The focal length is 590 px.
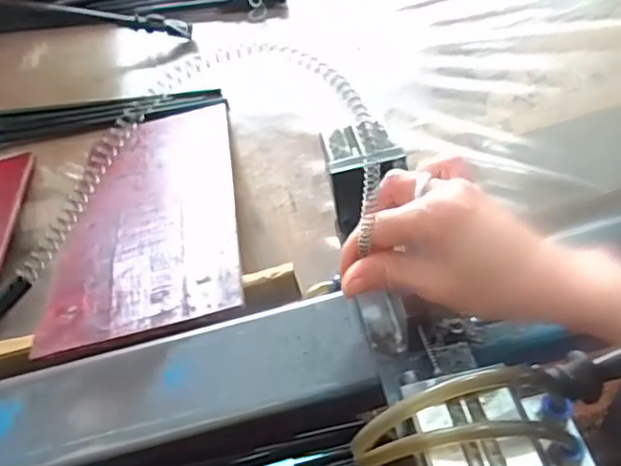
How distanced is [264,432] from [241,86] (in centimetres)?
55.7

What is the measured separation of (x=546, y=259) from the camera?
0.306 m

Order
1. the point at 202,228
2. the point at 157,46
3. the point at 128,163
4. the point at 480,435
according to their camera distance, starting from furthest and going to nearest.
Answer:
the point at 157,46 → the point at 128,163 → the point at 202,228 → the point at 480,435

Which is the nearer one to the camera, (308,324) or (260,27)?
(308,324)

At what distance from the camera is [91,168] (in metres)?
0.649

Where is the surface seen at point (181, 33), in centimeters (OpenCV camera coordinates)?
(-18.7, -28.8, 84.7)

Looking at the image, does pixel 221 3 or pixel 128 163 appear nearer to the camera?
pixel 128 163

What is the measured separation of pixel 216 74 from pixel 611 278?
2.247ft

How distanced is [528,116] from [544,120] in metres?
0.017

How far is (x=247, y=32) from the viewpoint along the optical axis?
0.890 metres

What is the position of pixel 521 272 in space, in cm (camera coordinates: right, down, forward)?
(10.9, 2.1, 30.6)

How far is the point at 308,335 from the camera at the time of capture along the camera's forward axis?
0.418 meters

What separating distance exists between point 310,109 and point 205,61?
0.198 meters

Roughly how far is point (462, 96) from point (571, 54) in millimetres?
129

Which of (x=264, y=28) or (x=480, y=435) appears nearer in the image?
(x=480, y=435)

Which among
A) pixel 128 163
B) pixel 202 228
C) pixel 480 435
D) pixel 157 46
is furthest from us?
pixel 157 46

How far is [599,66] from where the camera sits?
658mm

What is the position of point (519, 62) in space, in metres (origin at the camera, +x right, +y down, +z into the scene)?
(0.261, -0.213, 0.736)

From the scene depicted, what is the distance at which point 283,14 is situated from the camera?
0.905 metres

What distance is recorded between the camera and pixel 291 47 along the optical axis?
0.930 meters

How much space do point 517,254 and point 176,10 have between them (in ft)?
2.338

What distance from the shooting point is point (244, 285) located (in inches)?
18.38

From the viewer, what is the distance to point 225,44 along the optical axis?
86.7 cm
